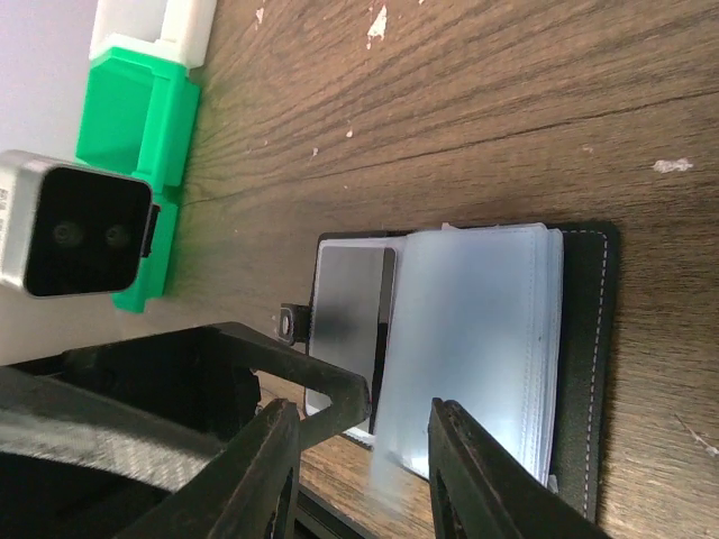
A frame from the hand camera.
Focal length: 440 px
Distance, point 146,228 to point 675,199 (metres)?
0.174 m
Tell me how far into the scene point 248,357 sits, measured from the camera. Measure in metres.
0.160 m
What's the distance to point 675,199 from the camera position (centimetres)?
12.4 cm
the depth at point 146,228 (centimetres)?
16.3 cm
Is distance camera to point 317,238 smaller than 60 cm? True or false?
true
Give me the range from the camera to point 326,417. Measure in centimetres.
15.6 cm
